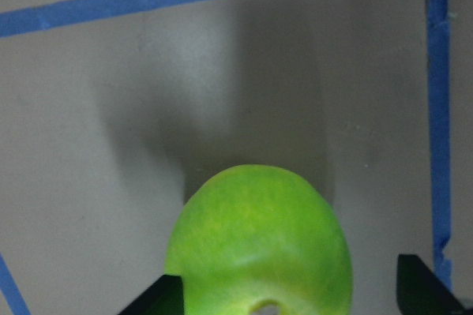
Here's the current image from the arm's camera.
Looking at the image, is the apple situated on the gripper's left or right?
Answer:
left
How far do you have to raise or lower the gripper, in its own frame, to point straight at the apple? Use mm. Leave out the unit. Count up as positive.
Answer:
20
